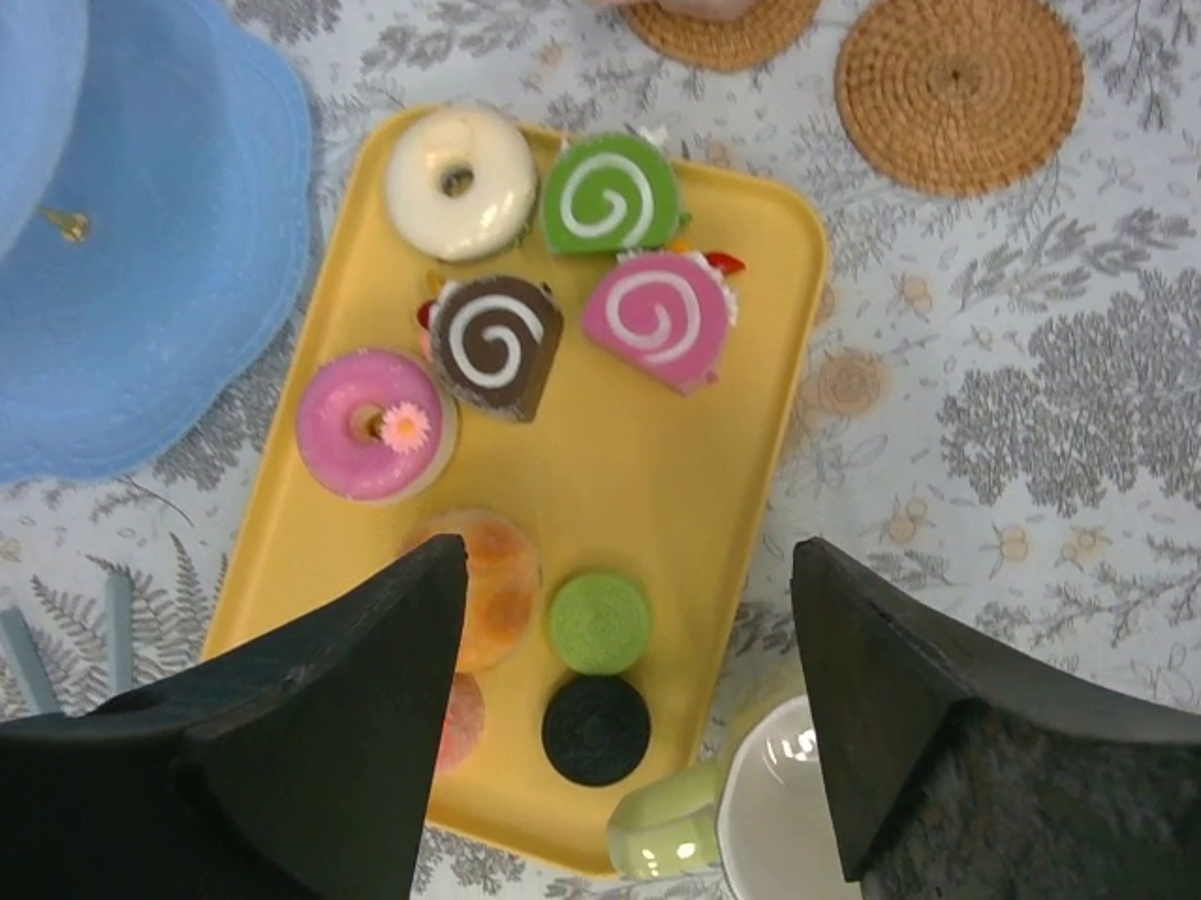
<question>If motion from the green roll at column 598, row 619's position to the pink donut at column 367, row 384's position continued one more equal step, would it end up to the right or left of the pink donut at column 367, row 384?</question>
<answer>Left.</answer>
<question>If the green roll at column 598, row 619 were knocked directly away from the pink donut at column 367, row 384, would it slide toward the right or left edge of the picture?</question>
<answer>Right.</answer>
